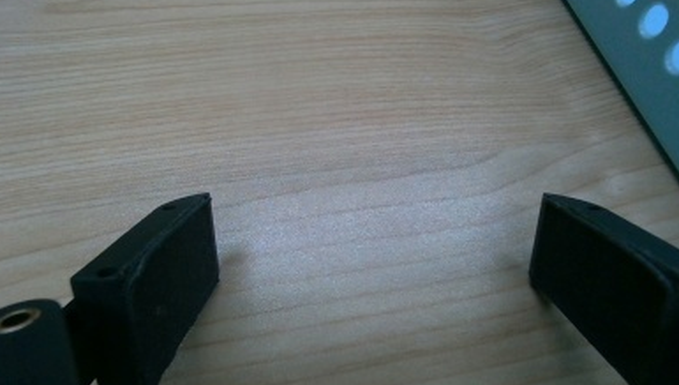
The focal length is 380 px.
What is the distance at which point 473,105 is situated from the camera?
142mm

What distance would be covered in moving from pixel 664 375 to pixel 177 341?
88 millimetres

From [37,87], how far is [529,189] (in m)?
0.176

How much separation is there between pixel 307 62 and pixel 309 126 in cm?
3.0

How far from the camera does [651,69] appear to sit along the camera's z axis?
13.7cm

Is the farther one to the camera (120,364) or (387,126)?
(387,126)

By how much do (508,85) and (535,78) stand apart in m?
0.012

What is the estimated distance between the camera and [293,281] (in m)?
0.111

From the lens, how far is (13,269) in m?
0.109

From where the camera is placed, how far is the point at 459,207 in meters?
0.123

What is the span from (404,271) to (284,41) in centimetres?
10.1

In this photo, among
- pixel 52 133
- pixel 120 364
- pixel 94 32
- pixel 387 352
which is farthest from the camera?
pixel 94 32

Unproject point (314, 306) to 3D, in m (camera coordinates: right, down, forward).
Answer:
(-0.007, 0.032, 0.108)

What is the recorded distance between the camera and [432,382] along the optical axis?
101 millimetres

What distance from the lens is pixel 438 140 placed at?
0.134 meters

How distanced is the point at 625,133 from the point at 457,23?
0.076 m

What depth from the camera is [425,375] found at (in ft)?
0.332

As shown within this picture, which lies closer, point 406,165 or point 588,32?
point 406,165

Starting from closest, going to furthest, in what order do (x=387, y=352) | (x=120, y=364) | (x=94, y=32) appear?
(x=120, y=364) < (x=387, y=352) < (x=94, y=32)

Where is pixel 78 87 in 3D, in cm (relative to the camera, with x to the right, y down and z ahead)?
(-9.5, -3.8, 13.7)

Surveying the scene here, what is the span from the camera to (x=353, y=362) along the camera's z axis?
4.02 inches

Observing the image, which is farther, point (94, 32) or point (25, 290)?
point (94, 32)

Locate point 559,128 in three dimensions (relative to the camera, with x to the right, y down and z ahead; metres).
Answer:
(0.080, -0.023, 0.138)
